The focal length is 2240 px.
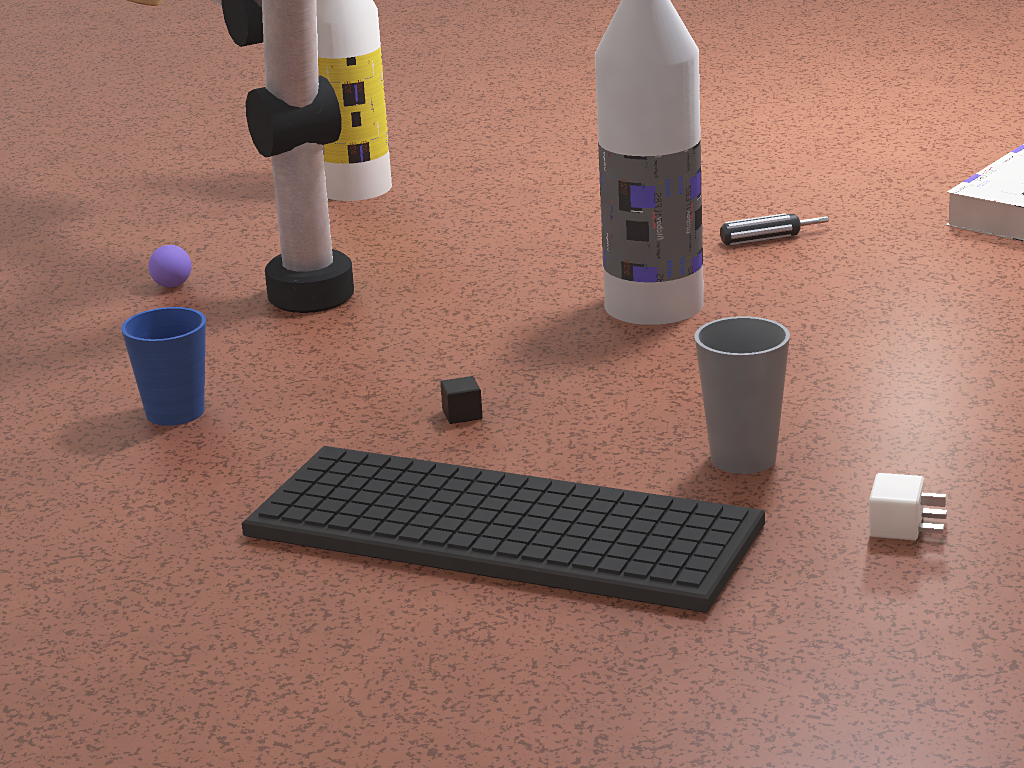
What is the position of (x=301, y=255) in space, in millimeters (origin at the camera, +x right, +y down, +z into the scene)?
(-189, -115, 2014)

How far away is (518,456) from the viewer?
1.74 metres

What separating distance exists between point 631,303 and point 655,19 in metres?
0.25

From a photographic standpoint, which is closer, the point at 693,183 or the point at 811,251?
the point at 693,183

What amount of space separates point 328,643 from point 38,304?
69.8 cm

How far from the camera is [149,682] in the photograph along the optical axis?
147.2 centimetres

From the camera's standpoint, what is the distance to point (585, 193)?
2.27 m

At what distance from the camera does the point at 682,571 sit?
60.31 inches

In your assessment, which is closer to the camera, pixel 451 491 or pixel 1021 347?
pixel 451 491

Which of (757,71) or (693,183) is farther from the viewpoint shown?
(757,71)

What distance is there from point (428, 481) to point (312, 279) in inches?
15.39

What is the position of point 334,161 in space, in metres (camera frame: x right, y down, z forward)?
(-0.179, -0.225, 2.268)

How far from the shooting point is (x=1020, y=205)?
2.08 metres

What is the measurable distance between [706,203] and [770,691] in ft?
2.89

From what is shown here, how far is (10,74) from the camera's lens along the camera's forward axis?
108.50 inches

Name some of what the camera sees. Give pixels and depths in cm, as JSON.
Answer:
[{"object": "cube", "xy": [461, 399], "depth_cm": 179.1}, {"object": "screwdriver", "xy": [764, 228], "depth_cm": 210.9}]

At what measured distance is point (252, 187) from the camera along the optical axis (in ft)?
7.66

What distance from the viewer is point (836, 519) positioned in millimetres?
1622
